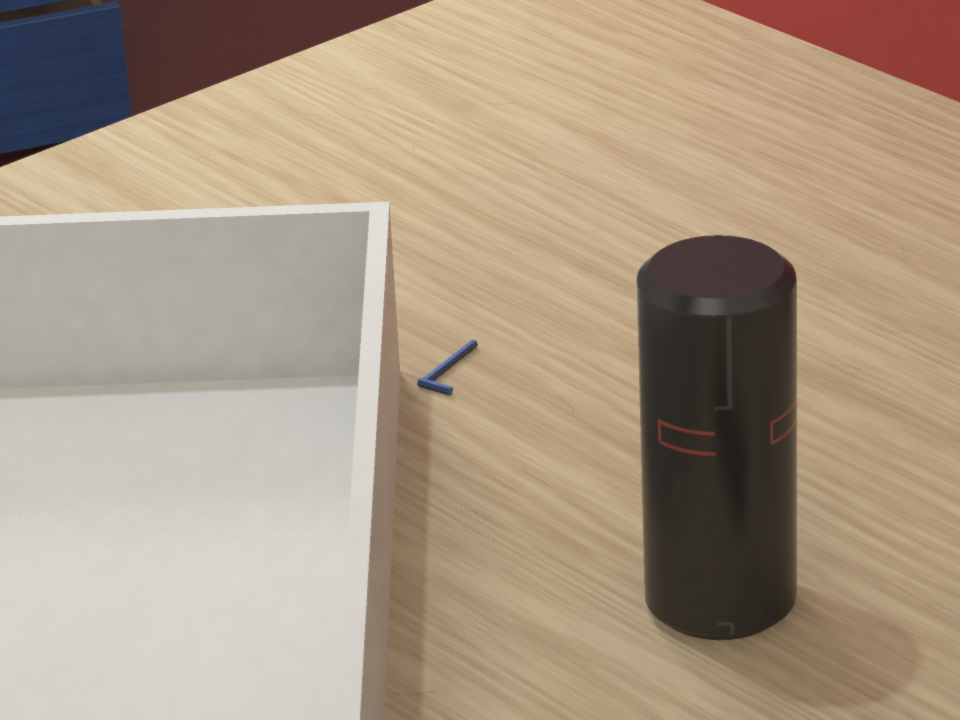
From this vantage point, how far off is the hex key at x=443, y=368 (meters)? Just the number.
1.4
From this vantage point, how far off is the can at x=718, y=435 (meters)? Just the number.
1.2
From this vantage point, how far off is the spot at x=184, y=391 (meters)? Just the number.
1.4
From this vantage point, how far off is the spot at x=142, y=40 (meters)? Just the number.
3.3
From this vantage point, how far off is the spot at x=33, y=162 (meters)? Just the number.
1.6
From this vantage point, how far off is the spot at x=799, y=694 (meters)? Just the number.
1.2
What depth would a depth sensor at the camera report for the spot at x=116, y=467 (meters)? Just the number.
1.3
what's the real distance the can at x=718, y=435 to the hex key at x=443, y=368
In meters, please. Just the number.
0.2
